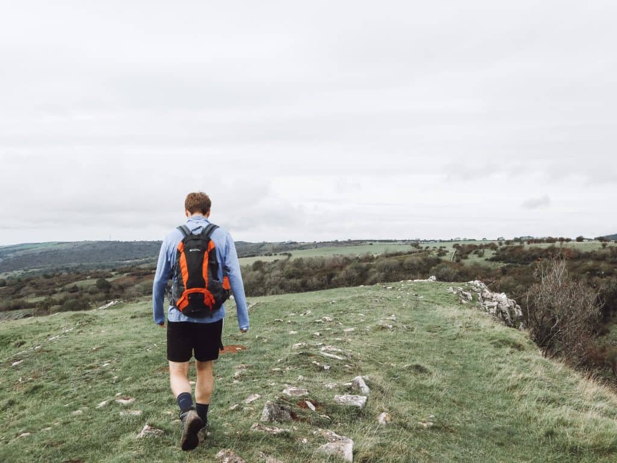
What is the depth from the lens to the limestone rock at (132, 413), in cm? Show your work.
Opposite edges: (119, 412), (142, 413)
Physical size across the view ≈ 34.8 cm
Apparent size = √((142 - 119)² + (413 - 412)²) = 23 px
Focal length ≈ 380 px
Depth = focal length × physical size / apparent size = 380 × 34.8 / 23 = 575.0 cm
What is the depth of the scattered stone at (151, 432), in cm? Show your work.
Opposite edges: (137, 435), (163, 432)
Physical size across the view ≈ 33.7 cm
Apparent size = √((163 - 137)² + (435 - 432)²) = 26 px
Depth = focal length × physical size / apparent size = 380 × 33.7 / 26 = 492.5 cm
